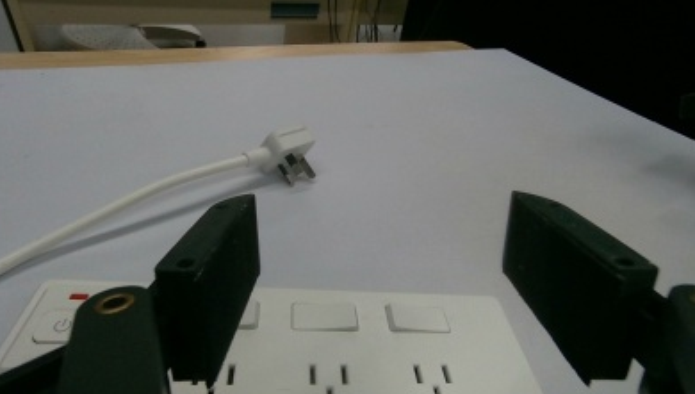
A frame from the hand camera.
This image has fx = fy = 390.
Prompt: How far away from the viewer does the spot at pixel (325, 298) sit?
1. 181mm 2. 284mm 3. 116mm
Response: 1. 181mm

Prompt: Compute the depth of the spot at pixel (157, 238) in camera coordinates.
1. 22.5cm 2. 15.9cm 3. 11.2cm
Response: 1. 22.5cm

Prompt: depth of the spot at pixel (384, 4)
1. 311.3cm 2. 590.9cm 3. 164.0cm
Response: 3. 164.0cm

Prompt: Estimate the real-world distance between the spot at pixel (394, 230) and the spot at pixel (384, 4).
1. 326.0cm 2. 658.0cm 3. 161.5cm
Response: 3. 161.5cm

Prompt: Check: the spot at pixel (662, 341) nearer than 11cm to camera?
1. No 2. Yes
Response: 2. Yes

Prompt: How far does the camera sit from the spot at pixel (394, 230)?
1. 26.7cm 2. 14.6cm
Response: 1. 26.7cm

